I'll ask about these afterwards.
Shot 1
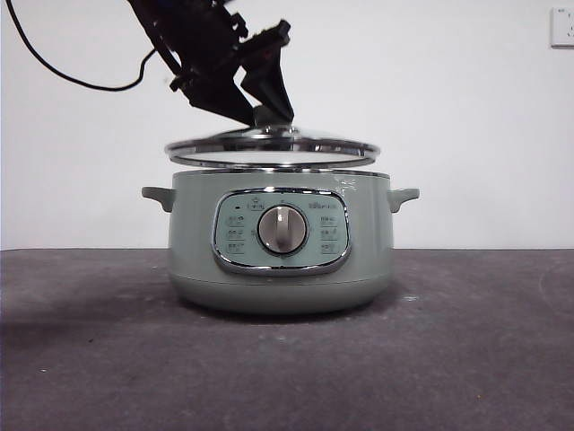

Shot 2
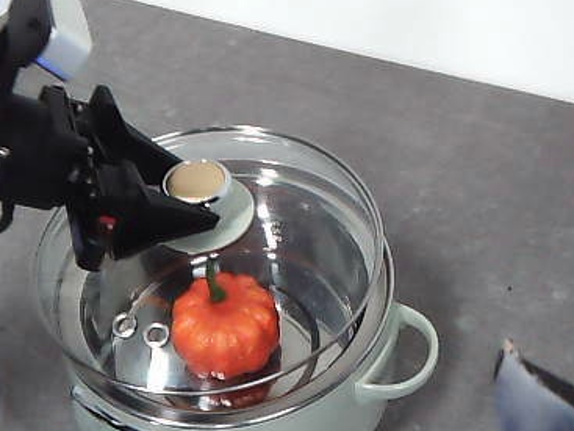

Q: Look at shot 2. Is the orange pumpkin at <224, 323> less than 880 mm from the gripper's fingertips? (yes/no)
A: Yes.
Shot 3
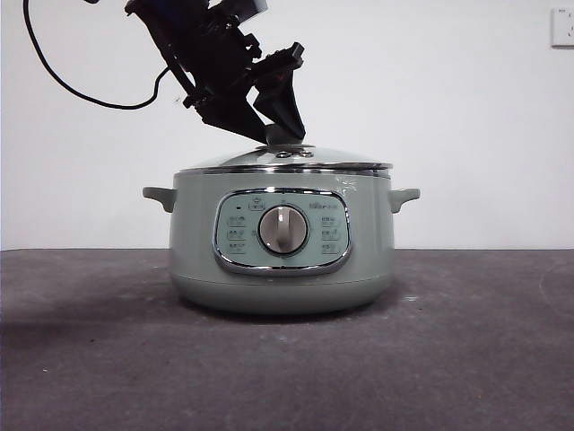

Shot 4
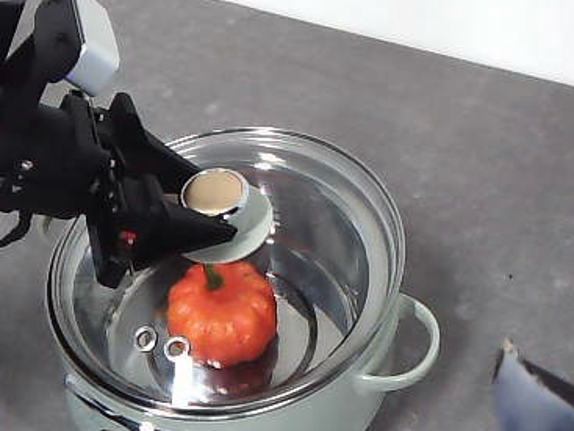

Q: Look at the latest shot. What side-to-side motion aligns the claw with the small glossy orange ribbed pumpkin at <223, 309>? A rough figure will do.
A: 18 mm to the left.
